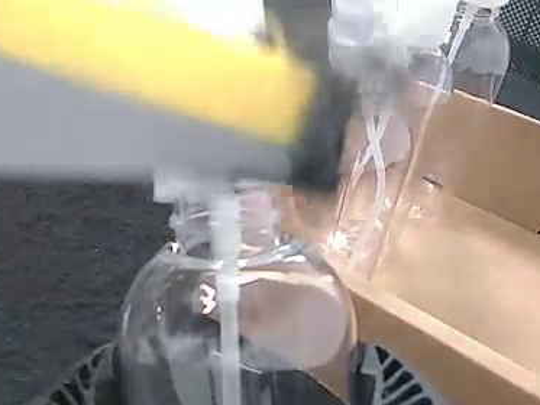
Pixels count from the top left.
If I'm looking through this camera, how far away is point column 214, row 290 (centimeters)?
10.6 centimetres
How far off is point column 504, row 271 from whoever took this picture (centimeters)?
28.9 centimetres
I'd like the distance from the camera to point column 230, row 301. (in centimeters)
10.5 centimetres
